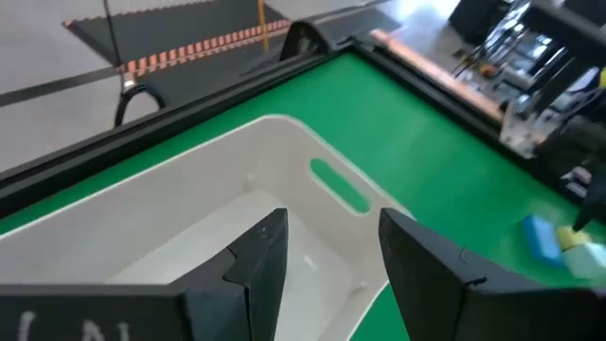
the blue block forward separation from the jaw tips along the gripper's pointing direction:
21.8 cm
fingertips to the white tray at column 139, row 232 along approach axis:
6.7 cm
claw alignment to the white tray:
Left 11.2 cm / down 4.3 cm
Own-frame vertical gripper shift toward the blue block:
Down
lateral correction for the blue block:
Right
